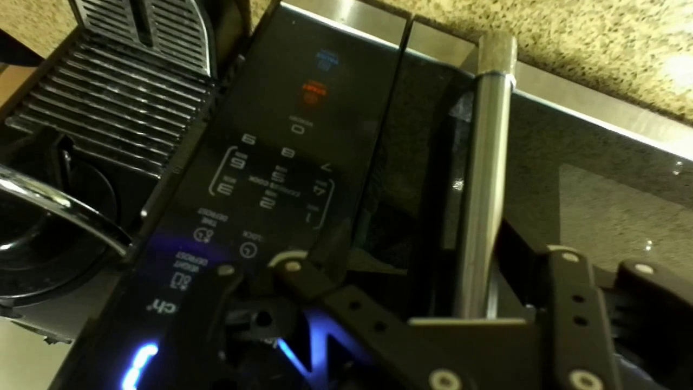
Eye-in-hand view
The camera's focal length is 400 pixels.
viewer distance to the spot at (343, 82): 20.7 cm
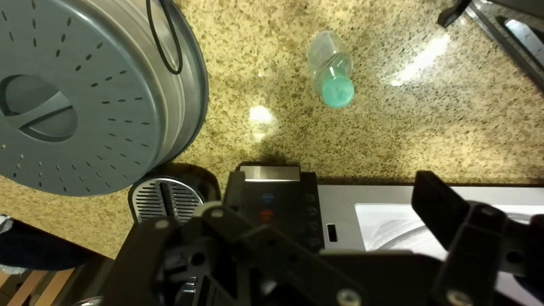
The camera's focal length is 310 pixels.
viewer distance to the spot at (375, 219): 37.9 cm
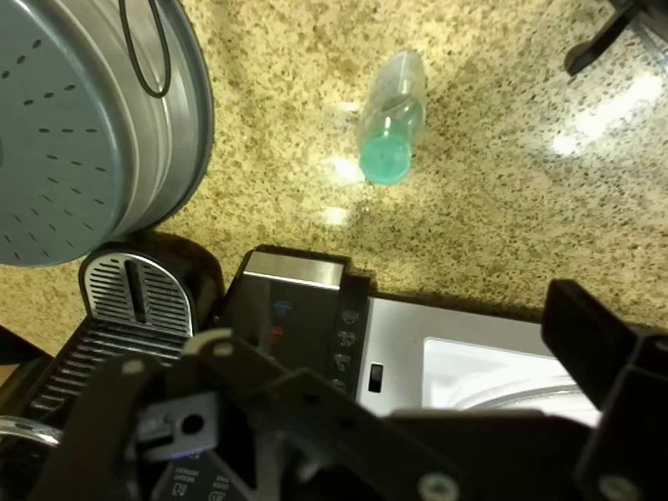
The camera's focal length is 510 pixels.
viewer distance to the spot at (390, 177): 22.9 cm
